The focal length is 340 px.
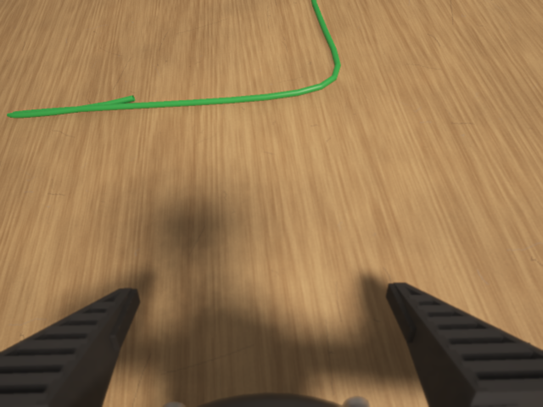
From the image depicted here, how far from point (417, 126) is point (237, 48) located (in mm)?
125

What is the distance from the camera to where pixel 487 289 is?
0.430 feet

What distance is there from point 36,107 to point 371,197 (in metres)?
0.218

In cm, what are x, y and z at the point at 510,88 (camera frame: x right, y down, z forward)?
(12.4, -6.0, 17.6)

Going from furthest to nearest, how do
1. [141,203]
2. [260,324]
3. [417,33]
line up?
[417,33], [141,203], [260,324]

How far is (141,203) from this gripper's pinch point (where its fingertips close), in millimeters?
90

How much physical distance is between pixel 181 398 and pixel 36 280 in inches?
3.59

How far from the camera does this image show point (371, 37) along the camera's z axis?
0.209 metres

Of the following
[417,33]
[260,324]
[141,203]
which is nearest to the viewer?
[260,324]

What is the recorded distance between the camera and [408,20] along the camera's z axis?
21.2cm

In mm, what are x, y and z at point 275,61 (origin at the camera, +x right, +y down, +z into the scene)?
(2, -89, 211)

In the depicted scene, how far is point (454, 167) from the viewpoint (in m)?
0.158

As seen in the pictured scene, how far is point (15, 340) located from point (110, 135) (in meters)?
0.114

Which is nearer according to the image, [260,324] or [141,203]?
[260,324]

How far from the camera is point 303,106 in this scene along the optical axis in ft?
0.622

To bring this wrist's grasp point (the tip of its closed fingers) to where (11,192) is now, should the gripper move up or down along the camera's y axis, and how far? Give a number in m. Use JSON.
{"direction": "up", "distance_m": 0.036}

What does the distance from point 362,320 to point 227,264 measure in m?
0.061

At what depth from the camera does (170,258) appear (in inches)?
6.13

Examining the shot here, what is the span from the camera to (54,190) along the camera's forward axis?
185 millimetres

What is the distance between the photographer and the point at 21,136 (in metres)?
0.209

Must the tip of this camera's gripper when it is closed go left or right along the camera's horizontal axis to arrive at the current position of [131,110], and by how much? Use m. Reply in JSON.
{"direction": "left", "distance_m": 0.083}

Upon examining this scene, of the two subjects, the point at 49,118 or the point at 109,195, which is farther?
the point at 49,118

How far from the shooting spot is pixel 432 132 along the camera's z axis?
0.169 meters

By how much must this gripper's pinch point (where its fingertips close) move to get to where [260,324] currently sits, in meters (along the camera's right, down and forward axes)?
(-0.002, 0.018, 0.020)

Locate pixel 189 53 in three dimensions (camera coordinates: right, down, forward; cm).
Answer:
(-5.5, -10.0, 22.6)

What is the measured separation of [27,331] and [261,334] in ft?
0.341
